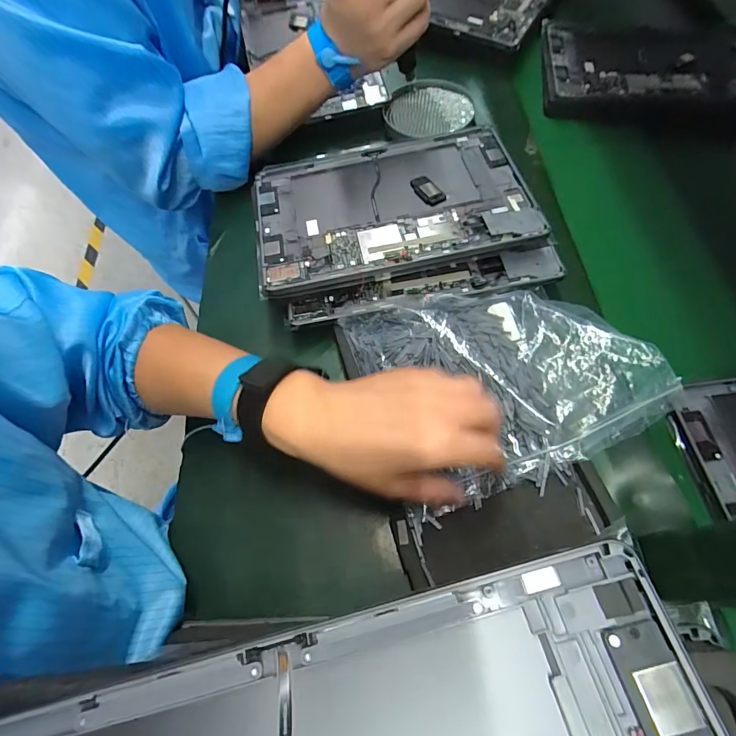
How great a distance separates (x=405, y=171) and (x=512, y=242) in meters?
0.14

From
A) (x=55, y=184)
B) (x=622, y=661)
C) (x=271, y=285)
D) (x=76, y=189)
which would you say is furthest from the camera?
(x=55, y=184)

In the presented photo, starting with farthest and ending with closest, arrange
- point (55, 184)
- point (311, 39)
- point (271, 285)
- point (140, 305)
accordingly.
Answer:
point (55, 184) > point (311, 39) > point (271, 285) > point (140, 305)

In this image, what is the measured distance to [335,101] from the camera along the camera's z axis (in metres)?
0.52

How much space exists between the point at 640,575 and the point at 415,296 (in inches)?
10.80

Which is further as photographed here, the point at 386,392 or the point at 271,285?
the point at 271,285

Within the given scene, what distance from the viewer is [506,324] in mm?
369

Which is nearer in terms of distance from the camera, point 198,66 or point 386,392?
point 386,392

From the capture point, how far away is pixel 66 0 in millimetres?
324

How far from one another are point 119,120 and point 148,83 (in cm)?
4.6

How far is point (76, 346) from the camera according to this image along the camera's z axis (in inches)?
10.69

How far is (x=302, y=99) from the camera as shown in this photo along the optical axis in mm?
456

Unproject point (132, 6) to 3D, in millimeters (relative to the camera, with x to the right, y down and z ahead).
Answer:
(-205, -315, 361)

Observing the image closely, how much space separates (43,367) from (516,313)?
0.35 metres

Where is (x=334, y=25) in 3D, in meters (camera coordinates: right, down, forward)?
(-0.032, -0.328, 0.397)

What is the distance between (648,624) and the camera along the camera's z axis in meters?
0.14

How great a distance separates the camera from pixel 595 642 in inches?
5.35

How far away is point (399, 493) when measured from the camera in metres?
0.26

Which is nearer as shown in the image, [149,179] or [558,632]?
[558,632]

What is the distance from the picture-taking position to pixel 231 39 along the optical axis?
20.64 inches

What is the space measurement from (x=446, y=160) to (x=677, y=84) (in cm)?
36.1

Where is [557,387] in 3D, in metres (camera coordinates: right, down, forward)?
(0.153, 0.016, 0.335)

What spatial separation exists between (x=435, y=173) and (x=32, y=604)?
438mm
